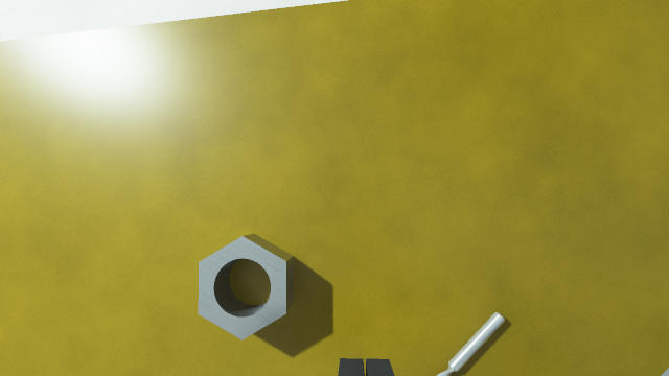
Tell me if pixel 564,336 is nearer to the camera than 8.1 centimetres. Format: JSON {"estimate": false}
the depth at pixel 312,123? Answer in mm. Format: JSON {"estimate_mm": 184}
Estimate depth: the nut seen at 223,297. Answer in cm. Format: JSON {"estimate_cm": 16.7}
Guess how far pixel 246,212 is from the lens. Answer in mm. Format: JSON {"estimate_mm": 182}
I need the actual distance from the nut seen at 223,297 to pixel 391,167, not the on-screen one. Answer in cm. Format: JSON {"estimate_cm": 9.9}
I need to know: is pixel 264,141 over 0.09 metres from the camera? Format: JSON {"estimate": true}
